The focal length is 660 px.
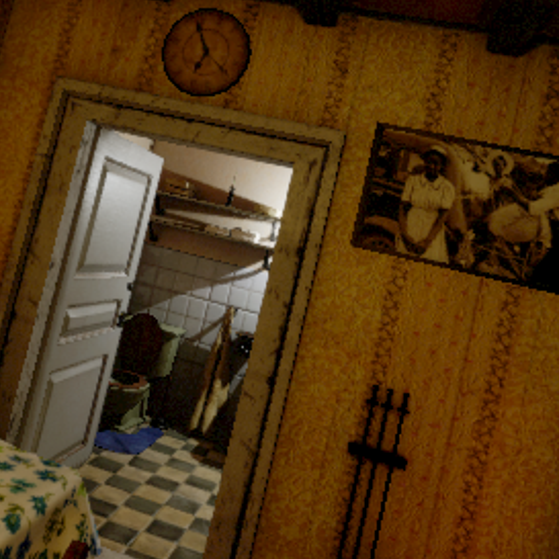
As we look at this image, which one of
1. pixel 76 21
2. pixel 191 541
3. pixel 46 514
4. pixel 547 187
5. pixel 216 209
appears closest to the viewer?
pixel 46 514

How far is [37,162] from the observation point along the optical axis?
3.23 metres

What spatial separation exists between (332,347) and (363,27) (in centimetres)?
152

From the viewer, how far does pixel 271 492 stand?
317cm

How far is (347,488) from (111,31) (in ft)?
8.18

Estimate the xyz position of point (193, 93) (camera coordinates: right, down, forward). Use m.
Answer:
(-0.44, -0.94, 3.17)

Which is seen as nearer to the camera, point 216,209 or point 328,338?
point 328,338

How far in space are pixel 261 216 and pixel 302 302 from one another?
2.49 m

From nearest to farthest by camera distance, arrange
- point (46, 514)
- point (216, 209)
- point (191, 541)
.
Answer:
1. point (46, 514)
2. point (191, 541)
3. point (216, 209)

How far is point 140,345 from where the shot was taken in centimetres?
565

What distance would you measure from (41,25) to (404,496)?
2.92m

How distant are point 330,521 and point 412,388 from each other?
27.4 inches

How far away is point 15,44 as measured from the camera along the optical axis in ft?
10.8

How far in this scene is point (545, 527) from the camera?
9.94ft

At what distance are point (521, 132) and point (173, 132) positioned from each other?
1631 mm

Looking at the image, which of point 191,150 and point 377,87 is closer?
point 377,87

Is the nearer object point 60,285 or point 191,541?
point 60,285

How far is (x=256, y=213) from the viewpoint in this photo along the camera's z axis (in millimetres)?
5478

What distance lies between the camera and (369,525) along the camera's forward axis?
3.12m

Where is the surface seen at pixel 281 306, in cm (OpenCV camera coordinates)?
(0, 10, 313)

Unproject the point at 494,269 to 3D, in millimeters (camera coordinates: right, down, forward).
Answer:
(940, -68, 3017)

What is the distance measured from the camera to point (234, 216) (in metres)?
5.86

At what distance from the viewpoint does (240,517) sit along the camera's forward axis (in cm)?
318
